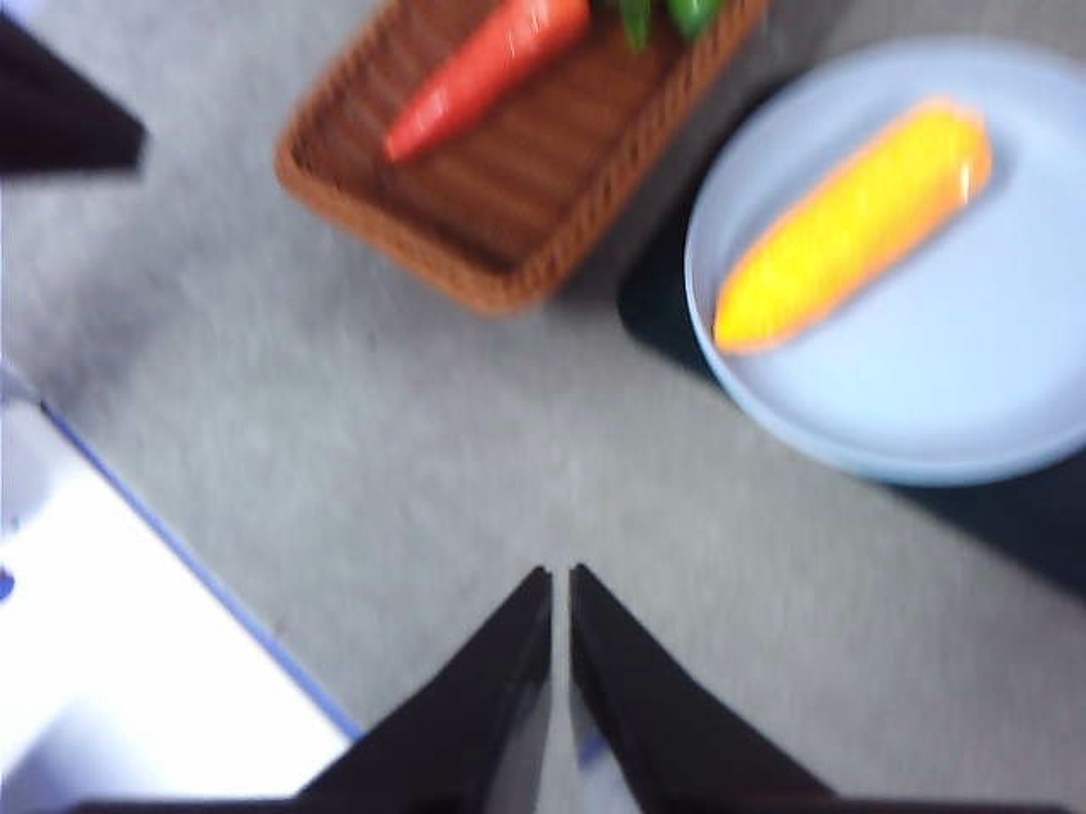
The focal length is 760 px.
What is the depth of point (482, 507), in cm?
37.9
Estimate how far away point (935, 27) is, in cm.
39.2
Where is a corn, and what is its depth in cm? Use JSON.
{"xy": [873, 211], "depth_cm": 31.8}
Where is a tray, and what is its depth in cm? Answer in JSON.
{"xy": [496, 216], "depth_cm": 42.6}
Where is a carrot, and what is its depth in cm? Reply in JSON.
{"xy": [526, 33], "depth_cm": 41.4}
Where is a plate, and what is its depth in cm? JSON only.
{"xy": [944, 380], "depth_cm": 32.8}
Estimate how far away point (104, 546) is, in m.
0.440
